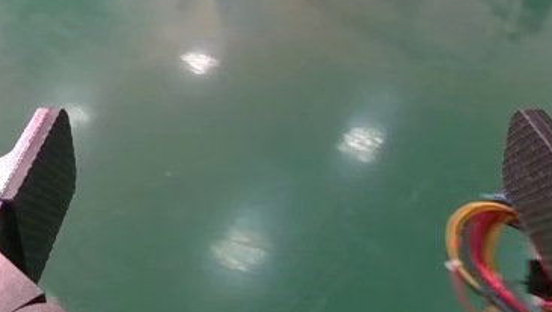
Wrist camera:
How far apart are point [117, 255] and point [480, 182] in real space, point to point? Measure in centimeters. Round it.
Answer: 129cm
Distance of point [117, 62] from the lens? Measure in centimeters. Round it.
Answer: 243cm
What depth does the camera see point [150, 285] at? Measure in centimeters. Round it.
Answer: 166cm
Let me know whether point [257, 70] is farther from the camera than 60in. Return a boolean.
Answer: true
